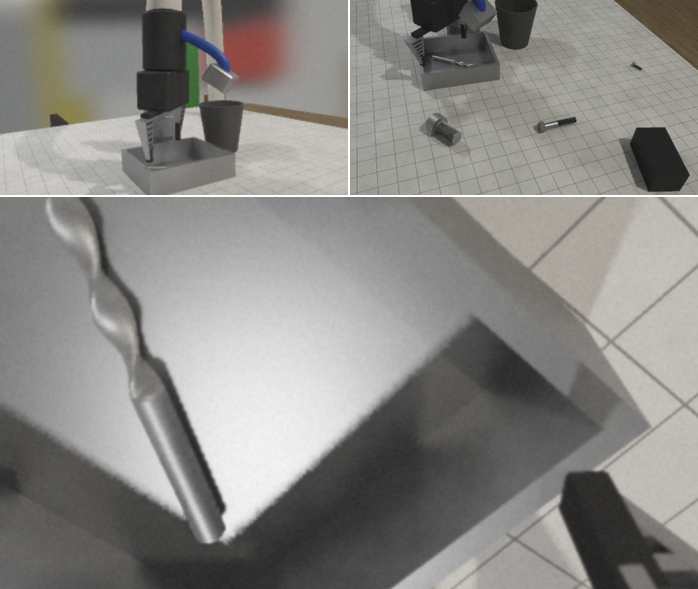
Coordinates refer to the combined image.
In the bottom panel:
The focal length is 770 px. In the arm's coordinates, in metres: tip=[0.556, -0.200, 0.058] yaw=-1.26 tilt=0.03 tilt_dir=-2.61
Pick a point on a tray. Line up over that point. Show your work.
Tray: at (227, 296)
Going straight down, the gripper lands at: (250, 359)
Gap right in the image ≈ -0.004 m
Gap up in the image ≈ 0.014 m
Image right, in the arm's axes = (cos(yaw), sin(yaw)) = (cos(-1.26), sin(-1.26)) = (0.306, -0.952)
Image up, in the arm's axes = (-sin(yaw), cos(yaw)) = (0.952, 0.306)
Move = gap right · image right + gap up · image up = -0.004 · (0.306, -0.952) + 0.014 · (0.952, 0.306) = (0.012, 0.008) m
New position = tip + move = (0.556, -0.200) + (0.012, 0.008) = (0.568, -0.192) m
Length of the move = √(0.012² + 0.008²) = 0.014 m
Lined up before the move (within 0.02 m)? 0.014 < 0.02, so yes
